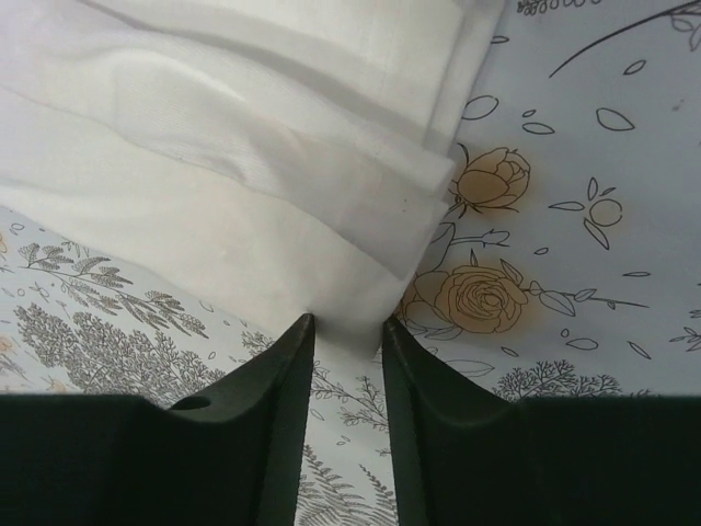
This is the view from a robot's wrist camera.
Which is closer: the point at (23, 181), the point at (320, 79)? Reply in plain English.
Should be the point at (320, 79).

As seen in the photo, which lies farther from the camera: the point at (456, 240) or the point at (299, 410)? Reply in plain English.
The point at (456, 240) is the farther one.

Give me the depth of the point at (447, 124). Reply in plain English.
Approximately 113 mm.

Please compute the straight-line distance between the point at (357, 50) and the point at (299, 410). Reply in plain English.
~92 mm

